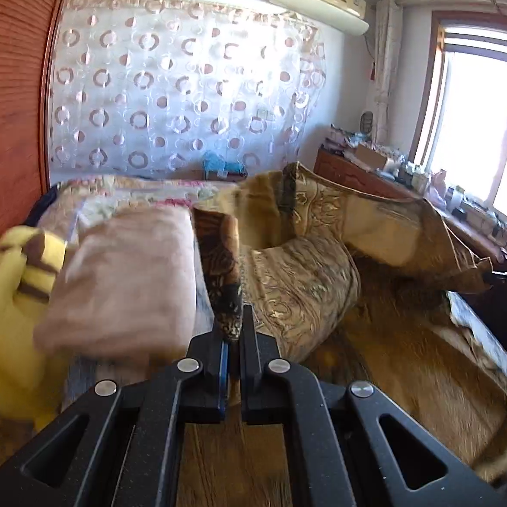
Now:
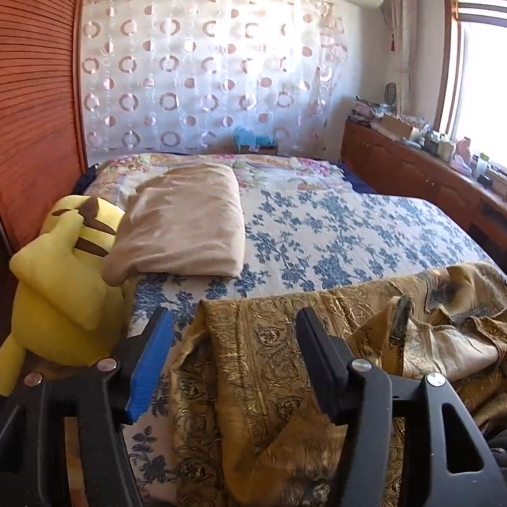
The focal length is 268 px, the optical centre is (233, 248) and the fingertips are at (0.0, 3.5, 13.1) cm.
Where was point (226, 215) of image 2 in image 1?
[172, 283]
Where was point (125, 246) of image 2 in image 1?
[55, 316]
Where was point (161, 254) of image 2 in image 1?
[92, 333]
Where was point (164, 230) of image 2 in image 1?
[100, 299]
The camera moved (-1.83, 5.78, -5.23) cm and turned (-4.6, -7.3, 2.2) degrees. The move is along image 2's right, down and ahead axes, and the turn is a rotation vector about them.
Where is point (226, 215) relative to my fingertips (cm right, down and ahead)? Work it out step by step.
Same point in image 1: (172, 283)
Lens distortion: small
Corrected for the turn = (172, 283) rotated by (4.6, 7.3, -2.2) degrees = (208, 262)
Disparity in y = 262 - 215 = 47 px
Pixels from centre = 262 - 248 = 14 px
Depth = (focal length · move down - pixels from centre · move ahead) / disparity = (268 · 5.78 - 14 · (-5.23)) / 47 = (1549.04 - (-73.22)) / 47 = 1622.26 / 47 = 34.5 cm
Right of the camera = (x - centre x) · depth / focal length = (226 - 233) · 34.5 / 268 = -0.9 cm
Down from the camera = (y - centre y) · depth / focal length = (215 - 248) · 34.5 / 268 = -4.2 cm
From the fingertips = (right, down, depth) - fingertips = (-0.9, -4.2, 34.5) - (0.0, 3.5, 13.1) = (-0.9, -7.7, 21.4) cm
Between the fingers? no
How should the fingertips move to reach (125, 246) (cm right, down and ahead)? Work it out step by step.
Same point in image 1: (55, 316)
Lens distortion: too large to triangulate
Estimated depth ≈ 30.0 cm
Right of the camera ≈ -12.9 cm
Down from the camera ≈ -0.3 cm
From the fingertips = (right, down, depth) - fingertips = (-12.9, -0.3, 30.0) - (0.0, 3.5, 13.1) = (-12.9, -3.8, 16.9) cm
Between the fingers? no
